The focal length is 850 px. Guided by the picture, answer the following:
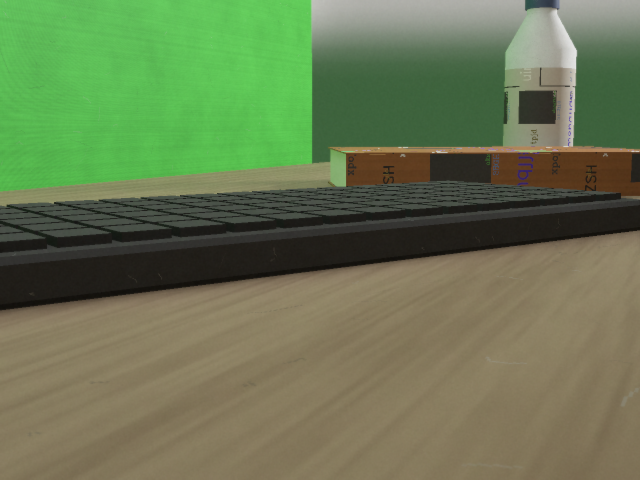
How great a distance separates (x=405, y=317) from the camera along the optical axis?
0.700 ft

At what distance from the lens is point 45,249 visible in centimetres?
23.4

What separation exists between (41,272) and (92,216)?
68mm

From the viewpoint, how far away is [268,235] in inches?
10.57

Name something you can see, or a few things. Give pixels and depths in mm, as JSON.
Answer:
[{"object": "bottle", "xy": [540, 81], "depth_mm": 743}]

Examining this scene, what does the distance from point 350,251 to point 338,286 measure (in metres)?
0.035

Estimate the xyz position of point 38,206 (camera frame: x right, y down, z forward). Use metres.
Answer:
(-0.108, -0.013, 0.328)

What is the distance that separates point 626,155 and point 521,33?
22.2cm

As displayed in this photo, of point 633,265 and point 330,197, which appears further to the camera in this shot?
point 330,197

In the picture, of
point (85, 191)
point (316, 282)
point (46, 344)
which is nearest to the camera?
point (46, 344)

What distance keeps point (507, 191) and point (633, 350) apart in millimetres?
226

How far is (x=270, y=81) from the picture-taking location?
1116 mm

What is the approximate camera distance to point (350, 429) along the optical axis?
0.442ft

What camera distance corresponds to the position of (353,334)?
196 mm

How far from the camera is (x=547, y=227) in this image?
348 mm

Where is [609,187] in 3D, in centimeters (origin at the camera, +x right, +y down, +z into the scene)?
(19.7, -3.6, 57.8)

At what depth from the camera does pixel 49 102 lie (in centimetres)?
75.6

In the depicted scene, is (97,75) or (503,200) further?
(97,75)
